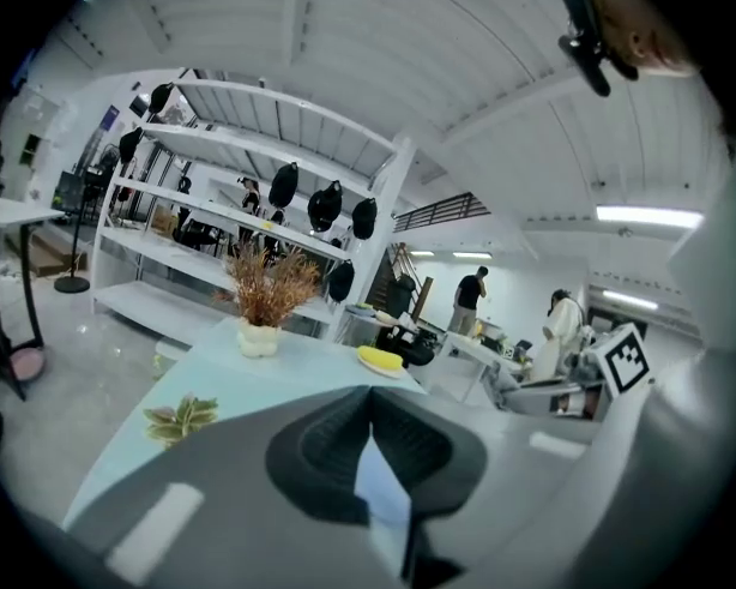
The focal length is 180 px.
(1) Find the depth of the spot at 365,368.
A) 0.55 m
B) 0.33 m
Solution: A) 0.55 m
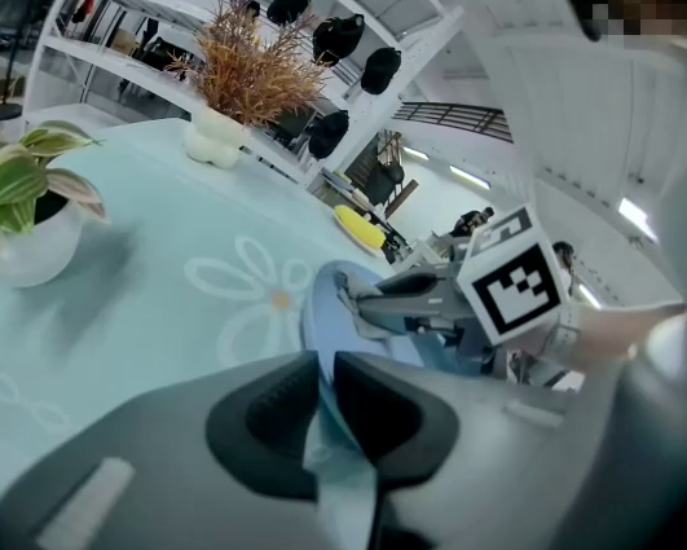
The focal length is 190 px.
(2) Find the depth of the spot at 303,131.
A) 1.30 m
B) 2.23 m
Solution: A) 1.30 m
